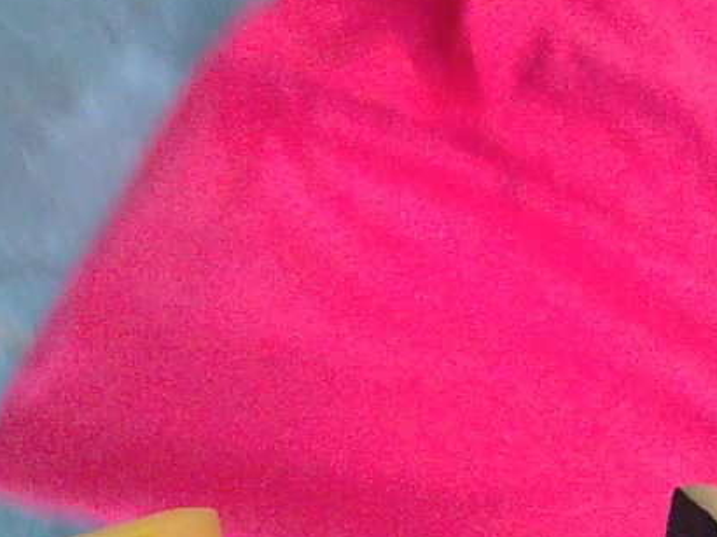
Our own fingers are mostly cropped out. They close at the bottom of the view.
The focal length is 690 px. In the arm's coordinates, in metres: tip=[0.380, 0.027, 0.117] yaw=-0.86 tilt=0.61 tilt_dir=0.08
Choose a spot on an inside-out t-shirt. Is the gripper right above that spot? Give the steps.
Inside-out t-shirt: at (583, 251)
Where the gripper would land: (302, 408)
Error right in the picture: about 0.090 m
Error up in the picture: about 0.045 m
Picture right, in the arm's axes = (cos(yaw), sin(yaw)) = (cos(-0.86), sin(-0.86)) = (0.652, -0.758)
Picture up, in the arm's axes = (-sin(yaw), cos(yaw)) = (0.758, 0.652)
Move = error right * picture right + error up * picture up = 0.090 * (0.652, -0.758) + 0.045 * (0.758, 0.652) = (0.093, -0.039) m
Goal = tip + move = (0.380, 0.027) + (0.093, -0.039) = (0.473, -0.012) m
Distance to move = sqrt(0.093^2 + (-0.039)^2) = 0.101 m
Lined up (within 0.02 m)? 0.101 >= 0.02, so no
